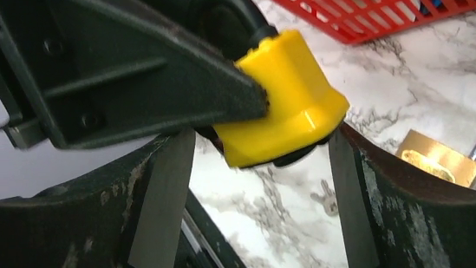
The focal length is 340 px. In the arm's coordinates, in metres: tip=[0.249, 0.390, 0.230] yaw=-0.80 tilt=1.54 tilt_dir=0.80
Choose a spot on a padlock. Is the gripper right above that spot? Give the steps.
Padlock: pixel (420, 151)
Going straight down, the gripper lands at: (260, 129)
Gap right in the picture ≈ 0.010 m
Gap up in the picture ≈ 0.059 m (measured parallel to the ground, though from here the point appears below the landing spot)
Picture right, in the arm's axes = (cos(yaw), sin(yaw)) = (cos(-0.80), sin(-0.80)) = (0.697, -0.717)
Picture up, in the arm's axes = (-sin(yaw), cos(yaw)) = (0.717, 0.697)
Move = gap right × picture right + gap up × picture up = 0.010 × (0.697, -0.717) + 0.059 × (0.717, 0.697) = (0.049, 0.034) m
Goal = tip + move = (0.249, 0.390) + (0.049, 0.034) = (0.298, 0.424) m
Length of the move = √(0.049² + 0.034²) = 0.060 m
Lined up (within 0.02 m)? 0.060 ≥ 0.02, so no
